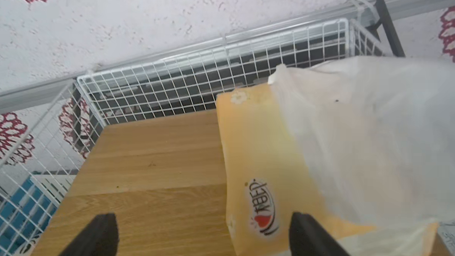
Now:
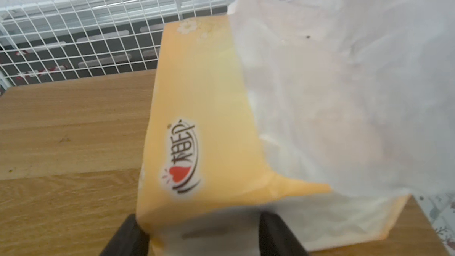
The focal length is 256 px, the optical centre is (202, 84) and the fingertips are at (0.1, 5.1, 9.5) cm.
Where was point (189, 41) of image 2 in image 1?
[243, 110]
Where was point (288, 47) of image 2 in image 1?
[324, 111]
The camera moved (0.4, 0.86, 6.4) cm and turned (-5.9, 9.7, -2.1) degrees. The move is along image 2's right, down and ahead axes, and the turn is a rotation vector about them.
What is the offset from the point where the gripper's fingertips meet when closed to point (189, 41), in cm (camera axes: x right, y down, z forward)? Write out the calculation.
Match in image 1: (243, 110)
Lens distortion: small, but non-square pixels can throw off triangulation
Estimated depth ~ 14.4 cm
Right of the camera ~ -0.7 cm
Down from the camera ~ -2.2 cm
Offset = (right, down, depth) - fingertips = (-0.7, -2.2, 14.4) - (0.1, 5.1, 9.5) = (-0.8, -7.3, 4.9) cm
If I closed now, would that point be between the fingertips? no
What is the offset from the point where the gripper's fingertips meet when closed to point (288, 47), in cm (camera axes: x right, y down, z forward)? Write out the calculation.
Match in image 1: (324, 111)
Lens distortion: small, but non-square pixels can throw off triangulation
Estimated depth ~ 12.3 cm
Right of the camera = (x - centre x) * depth / focal length = (288 - 202) * 12.3 / 256 = 4.1 cm
Down from the camera = (y - centre y) * depth / focal length = (47 - 84) * 12.3 / 256 = -1.8 cm
Offset = (right, down, depth) - fingertips = (4.1, -1.8, 12.3) - (0.1, 5.1, 9.5) = (4.0, -6.9, 2.8) cm
If I closed now, would that point be between the fingertips? no
